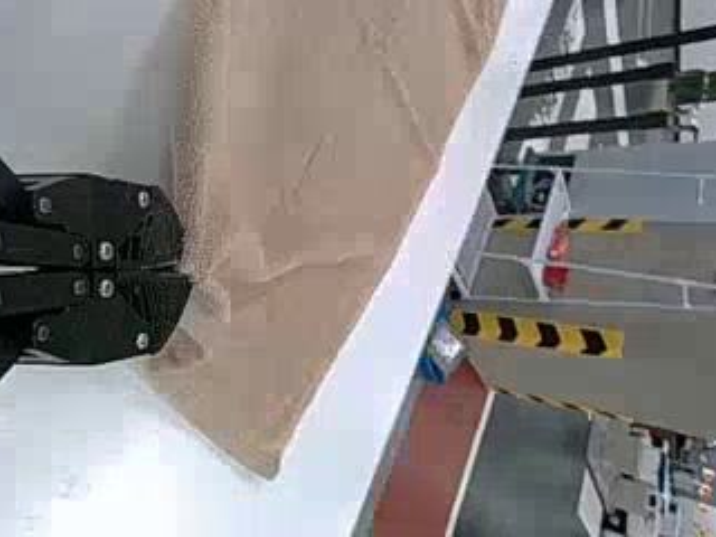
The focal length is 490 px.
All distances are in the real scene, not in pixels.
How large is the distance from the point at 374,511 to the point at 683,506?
11.07m

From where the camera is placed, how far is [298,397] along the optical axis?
1.345ft

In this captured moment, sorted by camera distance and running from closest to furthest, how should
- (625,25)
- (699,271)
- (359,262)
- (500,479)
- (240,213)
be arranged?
(240,213)
(359,262)
(699,271)
(500,479)
(625,25)

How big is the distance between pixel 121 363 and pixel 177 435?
0.07 metres

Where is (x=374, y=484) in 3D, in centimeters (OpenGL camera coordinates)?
(6.9, -91.2, -204.7)

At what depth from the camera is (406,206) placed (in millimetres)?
534

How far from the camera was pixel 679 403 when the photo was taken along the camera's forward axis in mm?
2166

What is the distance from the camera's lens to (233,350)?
1.181 ft

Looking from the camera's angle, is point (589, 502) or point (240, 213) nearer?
point (240, 213)

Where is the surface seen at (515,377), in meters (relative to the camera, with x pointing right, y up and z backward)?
(0.855, -0.591, -2.646)

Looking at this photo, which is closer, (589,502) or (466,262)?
(466,262)

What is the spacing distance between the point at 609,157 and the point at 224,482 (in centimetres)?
277.2

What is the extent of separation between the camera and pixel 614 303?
79.27 inches

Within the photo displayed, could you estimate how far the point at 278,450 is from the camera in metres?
0.39

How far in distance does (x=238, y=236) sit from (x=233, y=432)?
14.7 cm

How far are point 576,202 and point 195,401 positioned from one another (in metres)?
2.54

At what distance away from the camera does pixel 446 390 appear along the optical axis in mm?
2538

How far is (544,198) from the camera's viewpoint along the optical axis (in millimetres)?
2669

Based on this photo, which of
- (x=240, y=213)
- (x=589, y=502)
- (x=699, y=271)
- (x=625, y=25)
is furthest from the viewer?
(x=589, y=502)

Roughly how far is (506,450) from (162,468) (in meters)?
3.45

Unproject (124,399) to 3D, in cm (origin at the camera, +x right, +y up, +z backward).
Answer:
(-14.3, -8.0, -29.5)

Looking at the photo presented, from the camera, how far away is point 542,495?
4184 mm

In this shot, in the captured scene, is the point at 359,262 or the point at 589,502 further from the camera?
the point at 589,502
